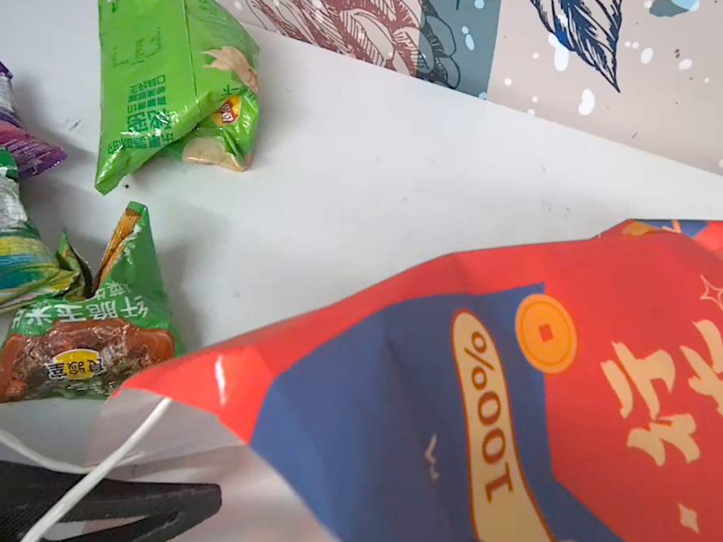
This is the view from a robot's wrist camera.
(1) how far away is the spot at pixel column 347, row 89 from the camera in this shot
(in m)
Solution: 0.600
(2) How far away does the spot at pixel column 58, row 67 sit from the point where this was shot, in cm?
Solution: 62.4
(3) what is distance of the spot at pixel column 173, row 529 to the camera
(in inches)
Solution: 8.9
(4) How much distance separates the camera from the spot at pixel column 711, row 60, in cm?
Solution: 46.0
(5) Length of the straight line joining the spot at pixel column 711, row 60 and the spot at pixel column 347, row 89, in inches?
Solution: 14.9
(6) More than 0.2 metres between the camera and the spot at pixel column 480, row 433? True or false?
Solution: false
